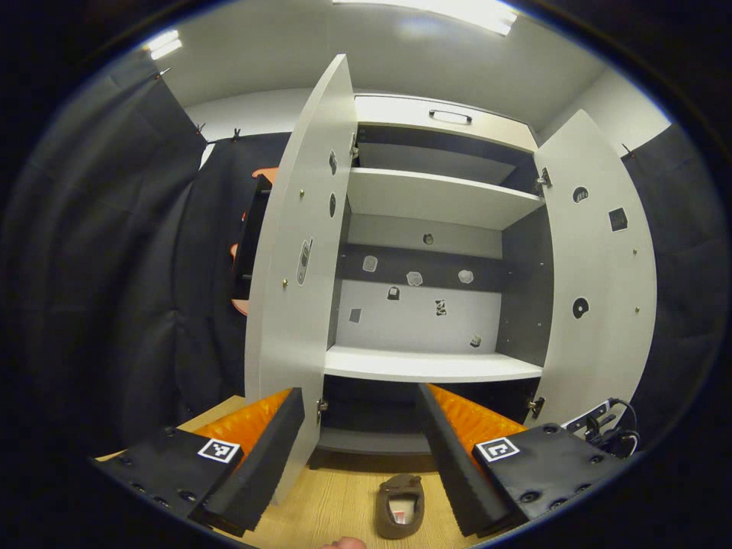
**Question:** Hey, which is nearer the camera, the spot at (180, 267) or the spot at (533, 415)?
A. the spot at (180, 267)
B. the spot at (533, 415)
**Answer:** B. the spot at (533, 415)

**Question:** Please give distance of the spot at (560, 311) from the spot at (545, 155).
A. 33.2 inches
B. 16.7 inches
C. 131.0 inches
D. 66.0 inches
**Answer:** B. 16.7 inches

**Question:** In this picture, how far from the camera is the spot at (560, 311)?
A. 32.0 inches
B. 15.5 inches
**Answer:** B. 15.5 inches

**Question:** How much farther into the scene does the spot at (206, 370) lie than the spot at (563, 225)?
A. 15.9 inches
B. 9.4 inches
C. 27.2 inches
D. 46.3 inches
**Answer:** A. 15.9 inches

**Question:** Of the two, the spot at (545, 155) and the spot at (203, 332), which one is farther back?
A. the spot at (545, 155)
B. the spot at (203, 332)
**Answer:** B. the spot at (203, 332)

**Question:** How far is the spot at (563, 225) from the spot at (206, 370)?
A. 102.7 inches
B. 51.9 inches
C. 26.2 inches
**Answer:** B. 51.9 inches

